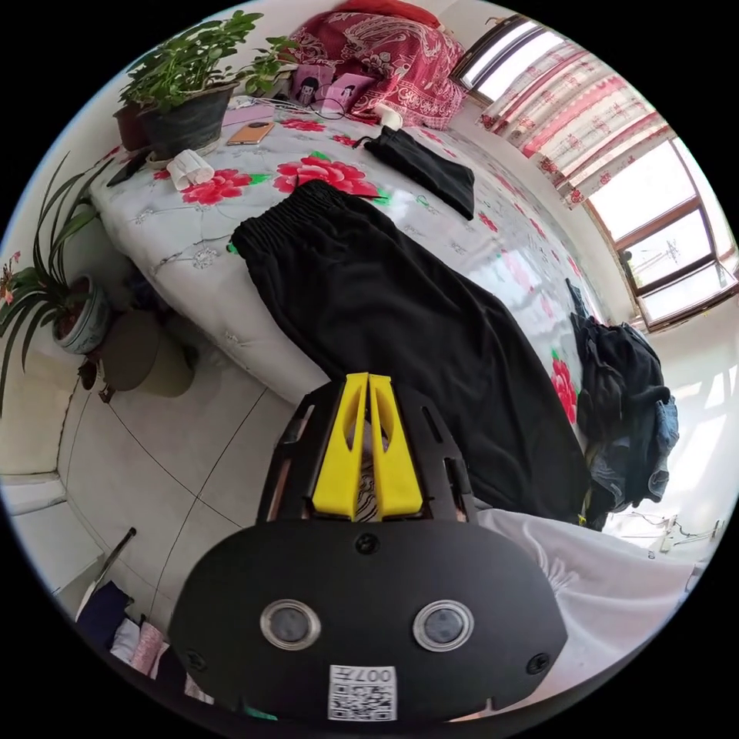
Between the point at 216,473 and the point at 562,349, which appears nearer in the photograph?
the point at 562,349

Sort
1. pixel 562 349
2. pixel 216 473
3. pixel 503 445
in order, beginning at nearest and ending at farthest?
pixel 503 445 < pixel 562 349 < pixel 216 473

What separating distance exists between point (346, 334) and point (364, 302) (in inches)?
2.07

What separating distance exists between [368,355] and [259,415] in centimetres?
96.8

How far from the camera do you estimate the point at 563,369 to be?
21.46 inches

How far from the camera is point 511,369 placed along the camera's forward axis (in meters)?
0.380

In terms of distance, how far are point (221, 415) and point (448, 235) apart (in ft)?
3.929

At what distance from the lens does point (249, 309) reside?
0.779 ft

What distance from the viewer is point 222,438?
907mm

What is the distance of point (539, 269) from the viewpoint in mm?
669

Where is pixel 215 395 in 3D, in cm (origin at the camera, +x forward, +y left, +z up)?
(94.3, 81.0, -9.7)

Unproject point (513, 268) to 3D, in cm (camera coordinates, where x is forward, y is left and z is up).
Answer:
(55.1, -45.2, 34.4)

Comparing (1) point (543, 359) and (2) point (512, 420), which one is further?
(1) point (543, 359)

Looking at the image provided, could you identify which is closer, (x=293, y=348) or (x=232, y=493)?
(x=293, y=348)

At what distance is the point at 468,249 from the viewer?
46.1 cm

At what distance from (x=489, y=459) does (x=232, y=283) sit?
475mm

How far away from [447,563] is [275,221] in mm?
330

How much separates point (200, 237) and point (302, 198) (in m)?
0.165

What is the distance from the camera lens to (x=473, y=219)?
0.532 metres

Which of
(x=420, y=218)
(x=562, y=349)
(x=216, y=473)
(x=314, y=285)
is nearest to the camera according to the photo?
(x=314, y=285)

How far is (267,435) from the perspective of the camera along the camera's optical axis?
39.30 inches

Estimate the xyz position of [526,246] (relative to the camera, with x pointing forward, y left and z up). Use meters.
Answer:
(0.687, -0.666, 0.557)

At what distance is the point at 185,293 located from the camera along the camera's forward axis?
221 millimetres
